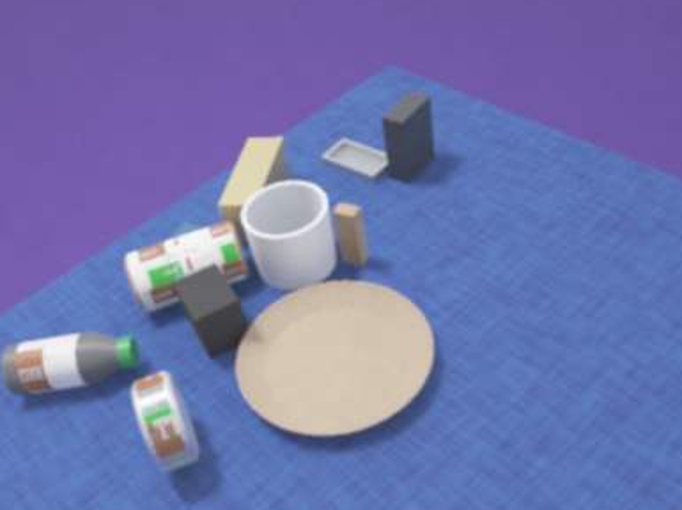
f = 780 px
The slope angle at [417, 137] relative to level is 90 degrees.
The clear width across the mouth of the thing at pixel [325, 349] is 7.3 inches.
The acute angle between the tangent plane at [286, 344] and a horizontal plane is 1 degree.
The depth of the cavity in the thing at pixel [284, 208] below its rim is 3.0 inches.
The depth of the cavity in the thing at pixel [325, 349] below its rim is 0.6 inches.
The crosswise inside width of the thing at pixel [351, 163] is 1.3 inches.
